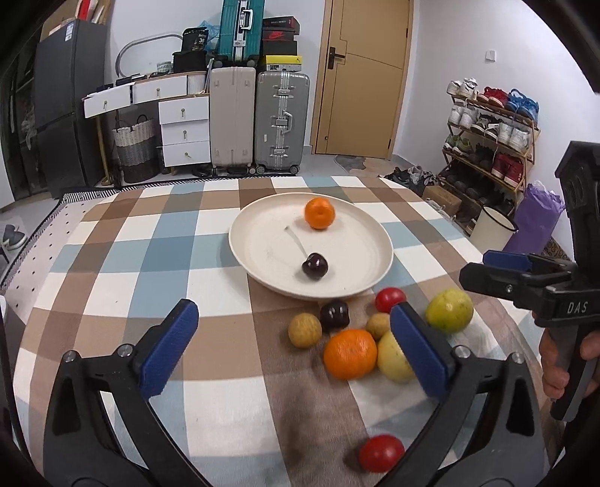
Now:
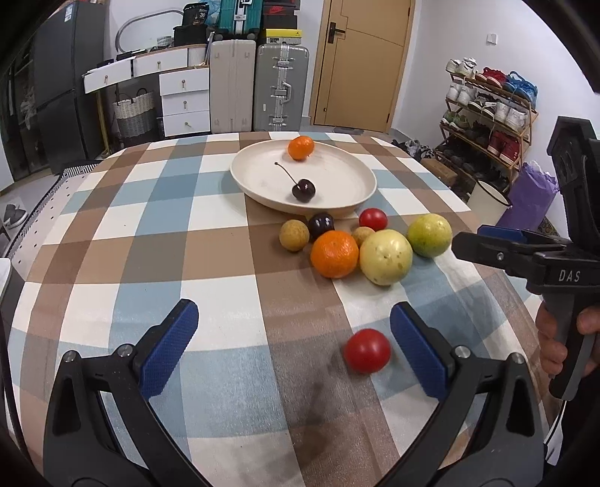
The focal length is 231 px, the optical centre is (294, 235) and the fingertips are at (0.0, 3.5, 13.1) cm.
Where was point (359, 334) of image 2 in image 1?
[375, 441]
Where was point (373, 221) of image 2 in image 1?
[391, 302]
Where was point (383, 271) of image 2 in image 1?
[403, 374]
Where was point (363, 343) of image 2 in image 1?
[378, 449]
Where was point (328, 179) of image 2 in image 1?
[340, 246]
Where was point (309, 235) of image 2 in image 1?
[322, 331]
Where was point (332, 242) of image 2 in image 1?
[348, 346]
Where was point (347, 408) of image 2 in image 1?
out of view
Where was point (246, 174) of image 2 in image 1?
[248, 242]
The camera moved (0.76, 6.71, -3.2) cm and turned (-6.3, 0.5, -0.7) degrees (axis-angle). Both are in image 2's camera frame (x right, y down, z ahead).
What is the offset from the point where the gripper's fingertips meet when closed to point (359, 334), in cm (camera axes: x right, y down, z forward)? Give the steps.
In image 1: (375, 441)
Lens distortion: too large to triangulate
Depth ≈ 15.8 cm
Right of the camera ≈ 4.9 cm
Down from the camera ≈ 7.5 cm
Offset = (right, down, depth) - fingertips = (4.9, 7.5, 15.8) - (0.0, 3.5, 13.1) = (4.9, 4.0, 2.7) cm
Between the fingers? no
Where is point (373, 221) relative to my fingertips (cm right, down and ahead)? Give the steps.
In image 1: (391, 302)
Lens distortion: too large to triangulate
Depth ≈ 26.4 cm
Right of the camera ≈ 9.5 cm
Down from the camera ≈ -1.7 cm
Offset = (right, down, depth) - fingertips = (9.5, -1.7, 26.4) - (0.0, 3.5, 13.1) = (9.5, -5.2, 13.3) cm
Between the fingers? no
